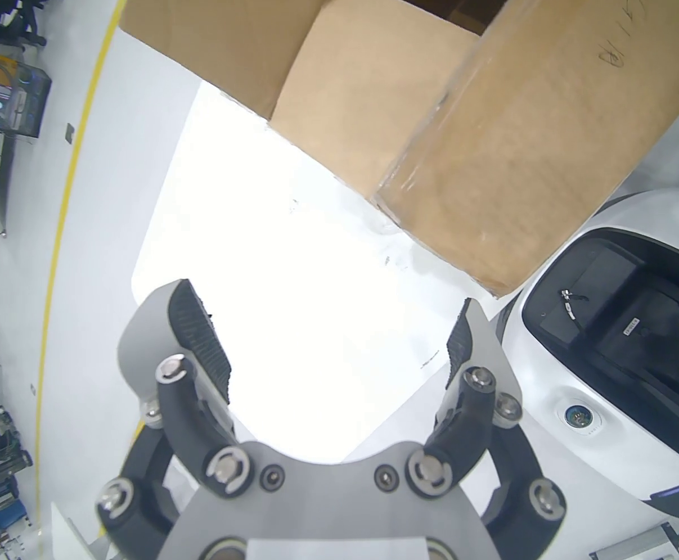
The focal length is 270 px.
I'd like the distance from the camera to pixel (147,170). I need it in cm.
141.1
What is the Euclidean distance between pixel (344,411) and pixel (137,73)? I need it in cm.
196.5
Can you tell if pixel (554,357) is closer to the camera than pixel (137,73)?
yes
Can you tell me whether pixel (98,558) or pixel (319,350) is closer to the camera?
pixel (319,350)
between pixel (533,264) and pixel (344,411) which is further from camera
pixel (344,411)
